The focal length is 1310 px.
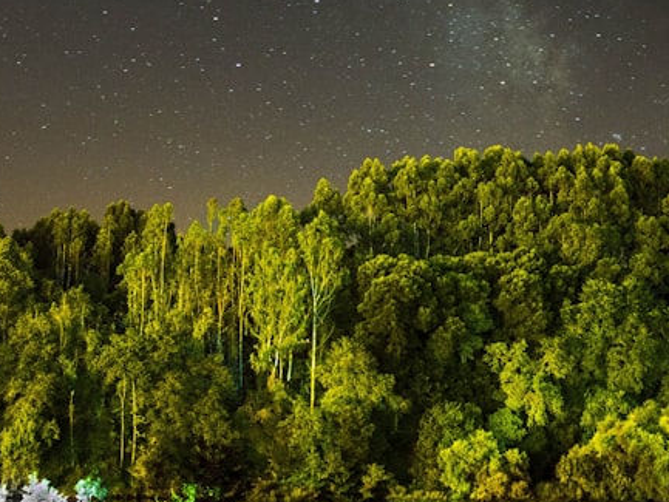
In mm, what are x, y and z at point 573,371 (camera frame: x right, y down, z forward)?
(8918, 4505, 49801)

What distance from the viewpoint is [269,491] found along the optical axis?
44.5 metres

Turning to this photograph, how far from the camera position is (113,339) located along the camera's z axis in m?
49.5

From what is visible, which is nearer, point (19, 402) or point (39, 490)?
point (39, 490)

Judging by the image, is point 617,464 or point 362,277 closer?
point 617,464

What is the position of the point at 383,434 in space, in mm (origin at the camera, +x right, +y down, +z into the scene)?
(1793, 6750, 48414)

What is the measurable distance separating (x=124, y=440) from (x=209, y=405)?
367 centimetres

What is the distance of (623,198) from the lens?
6420 cm

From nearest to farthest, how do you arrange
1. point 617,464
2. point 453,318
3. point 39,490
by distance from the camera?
1. point 39,490
2. point 617,464
3. point 453,318

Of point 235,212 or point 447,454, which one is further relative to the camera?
point 235,212

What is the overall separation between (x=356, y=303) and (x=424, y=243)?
13366 millimetres

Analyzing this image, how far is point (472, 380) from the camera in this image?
2007 inches

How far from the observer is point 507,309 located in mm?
52923

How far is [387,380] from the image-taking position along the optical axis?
155ft

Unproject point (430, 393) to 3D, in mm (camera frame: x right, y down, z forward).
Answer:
(3598, 5377, 49999)

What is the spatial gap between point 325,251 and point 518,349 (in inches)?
324

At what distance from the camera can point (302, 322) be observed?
164 feet

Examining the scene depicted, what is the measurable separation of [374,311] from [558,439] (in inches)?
332

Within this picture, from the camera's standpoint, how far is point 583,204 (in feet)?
208

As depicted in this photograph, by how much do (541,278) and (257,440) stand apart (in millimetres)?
14201

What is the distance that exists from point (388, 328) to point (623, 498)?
11665 millimetres

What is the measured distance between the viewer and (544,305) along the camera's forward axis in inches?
2100

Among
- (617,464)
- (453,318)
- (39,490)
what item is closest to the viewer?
(39,490)
